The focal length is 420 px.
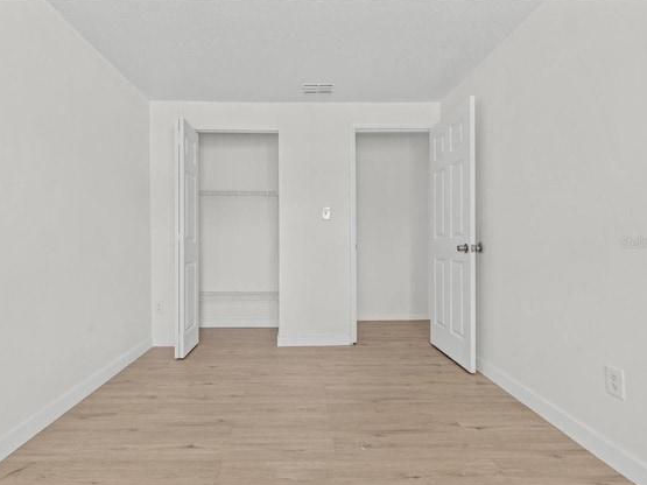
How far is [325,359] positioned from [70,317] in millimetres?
1971

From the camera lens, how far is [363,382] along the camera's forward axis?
300 cm

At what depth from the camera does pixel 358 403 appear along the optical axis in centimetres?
261

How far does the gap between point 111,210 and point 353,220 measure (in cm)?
215

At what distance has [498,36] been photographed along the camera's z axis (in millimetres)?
2882

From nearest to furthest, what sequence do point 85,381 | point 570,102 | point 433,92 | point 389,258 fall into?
point 570,102
point 85,381
point 433,92
point 389,258

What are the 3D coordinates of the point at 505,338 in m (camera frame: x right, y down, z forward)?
(1.23, 0.65, 2.91)

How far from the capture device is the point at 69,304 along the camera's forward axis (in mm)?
2494

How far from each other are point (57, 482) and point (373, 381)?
1960 millimetres

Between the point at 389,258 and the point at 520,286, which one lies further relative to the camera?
the point at 389,258

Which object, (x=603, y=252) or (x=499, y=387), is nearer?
(x=603, y=252)

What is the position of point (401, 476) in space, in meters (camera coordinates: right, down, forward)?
(0.33, 0.99, 1.81)

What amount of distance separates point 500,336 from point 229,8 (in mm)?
2731

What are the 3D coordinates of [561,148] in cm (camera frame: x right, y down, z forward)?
(128, -51, 233)

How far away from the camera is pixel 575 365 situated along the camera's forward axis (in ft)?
7.24

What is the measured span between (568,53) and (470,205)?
113cm

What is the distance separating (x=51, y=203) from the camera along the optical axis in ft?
7.68

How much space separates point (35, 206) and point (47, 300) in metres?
0.52

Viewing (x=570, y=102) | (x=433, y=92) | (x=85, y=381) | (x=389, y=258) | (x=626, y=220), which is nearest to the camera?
(x=626, y=220)

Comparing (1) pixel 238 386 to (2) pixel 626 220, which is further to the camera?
(1) pixel 238 386

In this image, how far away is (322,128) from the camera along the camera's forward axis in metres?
4.12

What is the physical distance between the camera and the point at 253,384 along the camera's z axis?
116 inches

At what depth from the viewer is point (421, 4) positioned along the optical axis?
8.01 feet
